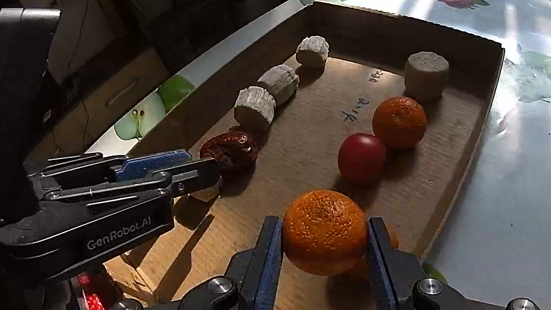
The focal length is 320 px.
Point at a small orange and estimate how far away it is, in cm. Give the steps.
Position in the image: (398, 123)
Edges: (372, 123), (426, 123)
Size in the image = 426 - 372 = 54 px
Actual size ≈ 3.5 cm
Depth = focal length * actual size / size in the image = 320 * 3.5 / 54 = 20.7 cm
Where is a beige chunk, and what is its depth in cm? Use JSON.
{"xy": [427, 69], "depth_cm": 21.9}
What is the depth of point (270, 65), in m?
0.299
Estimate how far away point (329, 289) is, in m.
0.160
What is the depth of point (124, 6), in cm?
149.0
